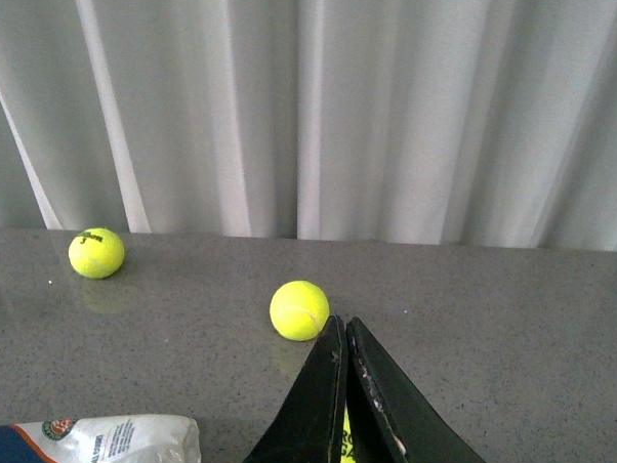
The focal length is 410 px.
Of the two, the tennis can at 97,445 and the yellow-green ball at 300,309, which is closest to the camera? Answer: tennis can
Of the two, pixel 275,423 and pixel 220,432, which is closest to the camera? Answer: pixel 275,423
Of the two, pixel 568,427 and pixel 484,9, which is closest to the camera? Answer: pixel 568,427
Of the two, pixel 190,300 and pixel 31,453, which is closest to the camera? Answer: pixel 31,453
The tennis can at 97,445 is how far from pixel 190,300, in m? Just the number. Answer: 0.245
Guess how far pixel 508,225 is from the lens. (Unit: m) Just the number. Answer: 0.655
